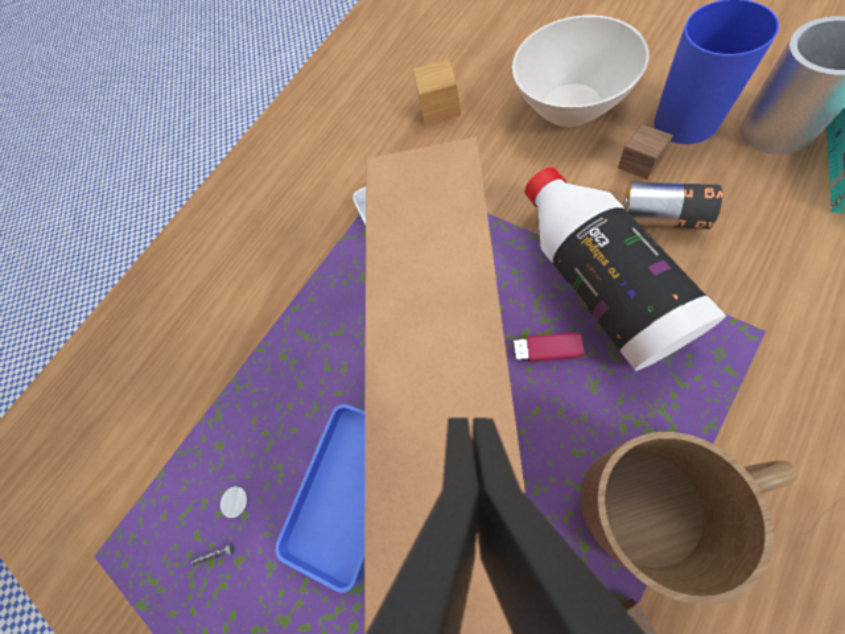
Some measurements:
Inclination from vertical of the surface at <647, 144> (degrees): 90°
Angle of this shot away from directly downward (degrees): 25°
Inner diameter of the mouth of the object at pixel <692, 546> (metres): 0.069 meters
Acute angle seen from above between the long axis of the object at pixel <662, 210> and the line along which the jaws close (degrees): 12°
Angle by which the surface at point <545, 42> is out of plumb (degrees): 24°
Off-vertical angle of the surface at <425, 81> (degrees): 90°
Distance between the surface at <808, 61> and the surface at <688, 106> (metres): 0.089 meters
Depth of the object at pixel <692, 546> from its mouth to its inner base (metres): 0.066 meters
